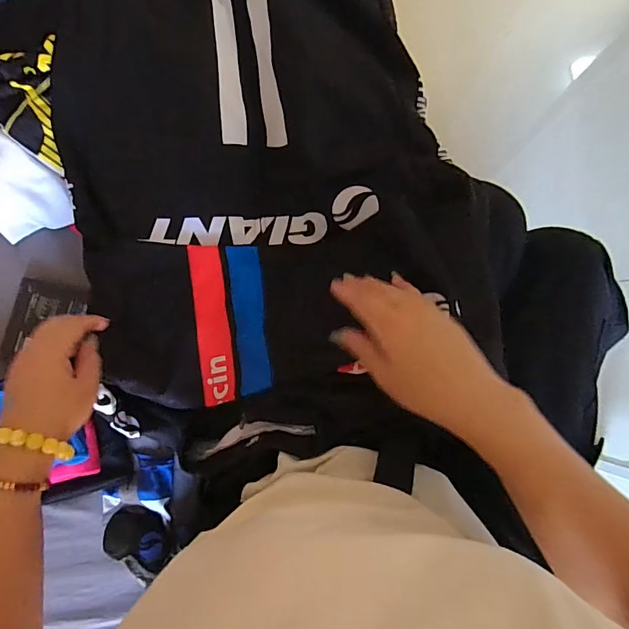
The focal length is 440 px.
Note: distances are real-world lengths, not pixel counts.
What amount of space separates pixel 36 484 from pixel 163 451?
199 mm

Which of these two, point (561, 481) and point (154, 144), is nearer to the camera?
point (561, 481)

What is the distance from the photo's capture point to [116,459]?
0.506 metres

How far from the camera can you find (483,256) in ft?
1.447

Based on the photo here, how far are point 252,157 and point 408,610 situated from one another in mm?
465

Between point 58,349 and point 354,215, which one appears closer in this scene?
point 58,349

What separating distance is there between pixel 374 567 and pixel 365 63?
0.509 m

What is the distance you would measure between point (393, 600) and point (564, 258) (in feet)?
1.352

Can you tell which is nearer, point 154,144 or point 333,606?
point 333,606

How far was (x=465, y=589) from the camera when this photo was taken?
236 millimetres

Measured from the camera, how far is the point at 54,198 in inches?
20.20

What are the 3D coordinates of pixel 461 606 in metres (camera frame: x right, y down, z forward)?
(0.068, 0.137, 0.226)

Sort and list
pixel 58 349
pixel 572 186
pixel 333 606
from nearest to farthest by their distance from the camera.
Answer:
pixel 333 606, pixel 58 349, pixel 572 186

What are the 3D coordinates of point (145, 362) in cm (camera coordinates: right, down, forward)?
(-19.3, 5.2, 48.9)

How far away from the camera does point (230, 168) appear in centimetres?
52.2

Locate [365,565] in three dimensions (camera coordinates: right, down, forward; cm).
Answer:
(2.5, 12.9, 24.0)

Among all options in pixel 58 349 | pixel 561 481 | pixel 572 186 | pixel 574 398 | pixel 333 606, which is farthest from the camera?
pixel 572 186

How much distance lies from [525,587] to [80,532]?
1.522 feet

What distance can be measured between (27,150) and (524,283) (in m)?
0.588

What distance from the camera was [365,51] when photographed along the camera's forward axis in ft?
1.698

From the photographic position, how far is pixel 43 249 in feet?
1.729

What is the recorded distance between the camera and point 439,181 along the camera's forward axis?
0.463m

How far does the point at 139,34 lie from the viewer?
49.3cm
